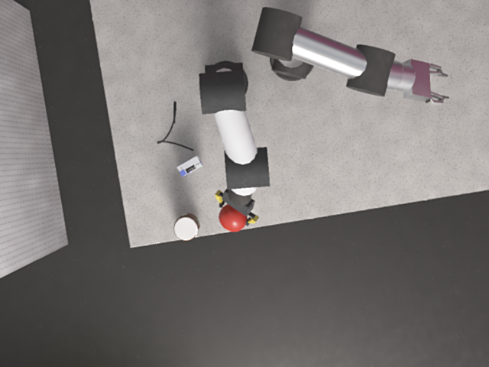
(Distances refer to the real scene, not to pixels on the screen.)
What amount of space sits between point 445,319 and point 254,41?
1875mm

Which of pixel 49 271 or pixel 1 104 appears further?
pixel 49 271

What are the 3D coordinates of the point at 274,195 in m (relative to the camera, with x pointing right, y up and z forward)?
(0.087, -0.034, 3.352)

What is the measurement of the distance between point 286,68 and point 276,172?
1.058 feet

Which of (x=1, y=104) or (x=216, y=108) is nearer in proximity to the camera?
(x=216, y=108)

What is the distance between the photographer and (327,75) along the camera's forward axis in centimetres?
334.2

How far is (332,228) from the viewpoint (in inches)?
169.11

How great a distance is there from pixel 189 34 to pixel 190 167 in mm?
392

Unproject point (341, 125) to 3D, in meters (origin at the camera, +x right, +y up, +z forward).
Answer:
(0.278, 0.166, 3.346)

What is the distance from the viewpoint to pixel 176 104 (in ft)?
10.964

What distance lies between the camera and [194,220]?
3.218 m

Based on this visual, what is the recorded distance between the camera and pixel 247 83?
10.867ft

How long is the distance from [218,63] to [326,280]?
1.270 metres

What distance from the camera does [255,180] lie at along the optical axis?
2.815 metres

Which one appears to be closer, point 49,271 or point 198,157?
point 198,157

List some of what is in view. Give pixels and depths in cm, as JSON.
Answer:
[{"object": "box", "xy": [189, 166], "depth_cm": 325.7}]

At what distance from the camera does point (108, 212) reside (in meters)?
4.298

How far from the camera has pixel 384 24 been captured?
10.950ft
